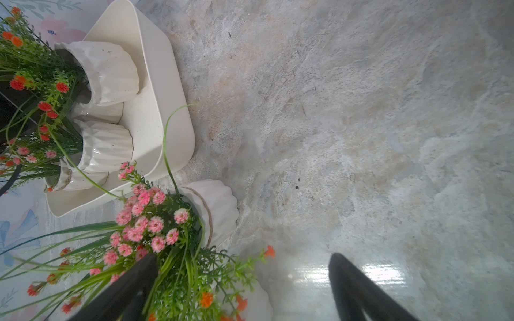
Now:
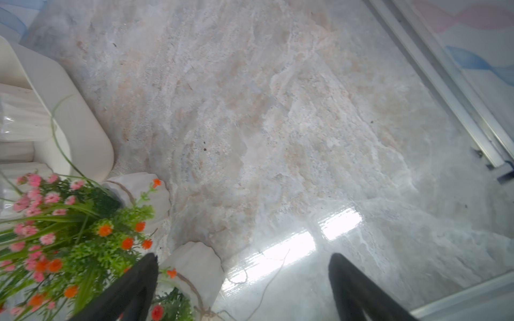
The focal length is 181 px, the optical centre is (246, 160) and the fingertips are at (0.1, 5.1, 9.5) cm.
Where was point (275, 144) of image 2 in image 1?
[398, 224]
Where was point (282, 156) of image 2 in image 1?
[402, 243]
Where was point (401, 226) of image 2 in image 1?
out of view
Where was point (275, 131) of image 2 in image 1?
[404, 208]
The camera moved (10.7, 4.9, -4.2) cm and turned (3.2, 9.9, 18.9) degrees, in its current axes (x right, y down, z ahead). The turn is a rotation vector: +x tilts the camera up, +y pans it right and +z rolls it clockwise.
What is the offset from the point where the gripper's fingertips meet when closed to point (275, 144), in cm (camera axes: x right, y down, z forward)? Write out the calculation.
Same point in image 1: (398, 224)
Lens distortion: small
Without the rotation = (398, 224) rotated by (-3.2, -9.9, -18.9) degrees = (365, 184)
Parallax in x = 365 - 275 = 90 px
Pixels from centre = 365 - 246 = 119 px
Depth = (focal length * move right - pixels from centre * move ahead) / parallax = (181 * 10.7 - 119 * (-4.2)) / 90 = (1936.7 - (-499.8)) / 90 = 2436.5 / 90 = 27.1 cm
Right of the camera: about 4.4 cm
Down from the camera: about -2.2 cm
Offset = (right, down, depth) - fingertips = (4.4, -2.2, 27.1) - (0.1, 5.1, 9.5) = (4.3, -7.3, 17.6) cm
Between the fingers? no
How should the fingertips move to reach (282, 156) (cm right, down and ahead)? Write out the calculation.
Same point in image 1: (402, 243)
Lens distortion: small
Without the rotation = (402, 243) rotated by (-3.2, -9.9, -18.9) degrees = (374, 199)
Parallax in x = 374 - 282 = 92 px
Pixels from centre = 374 - 246 = 128 px
Depth = (focal length * move right - pixels from centre * move ahead) / parallax = (181 * 10.7 - 128 * (-4.2)) / 92 = (1936.7 - (-537.6)) / 92 = 2474.3 / 92 = 26.9 cm
Right of the camera = (x - centre x) * depth / focal length = (282 - 246) * 26.9 / 181 = 5.4 cm
Down from the camera = (y - centre y) * depth / focal length = (156 - 160) * 26.9 / 181 = -0.6 cm
Offset = (right, down, depth) - fingertips = (5.4, -0.6, 26.9) - (0.1, 5.1, 9.5) = (5.3, -5.7, 17.4) cm
Between the fingers? no
